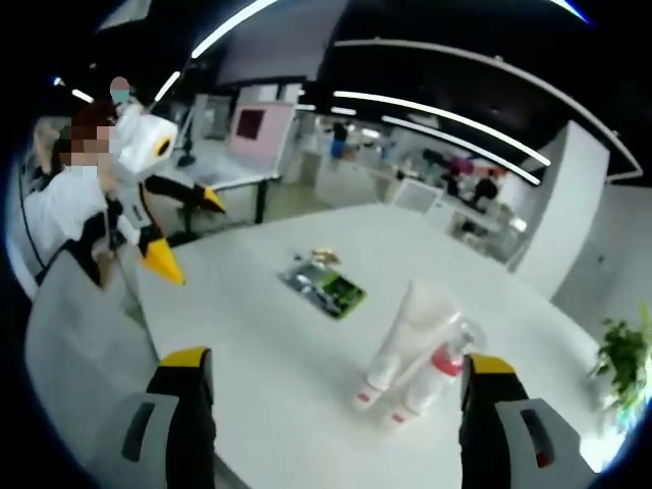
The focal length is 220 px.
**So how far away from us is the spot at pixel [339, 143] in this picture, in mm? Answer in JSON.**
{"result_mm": 2834}

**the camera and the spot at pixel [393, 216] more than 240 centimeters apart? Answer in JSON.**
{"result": false}

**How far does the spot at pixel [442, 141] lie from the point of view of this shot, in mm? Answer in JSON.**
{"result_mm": 3073}

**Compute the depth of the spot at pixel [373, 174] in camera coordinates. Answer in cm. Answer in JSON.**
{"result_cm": 263}

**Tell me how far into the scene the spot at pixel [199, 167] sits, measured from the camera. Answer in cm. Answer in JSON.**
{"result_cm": 58}

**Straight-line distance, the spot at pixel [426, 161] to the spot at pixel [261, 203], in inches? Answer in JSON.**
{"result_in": 134}

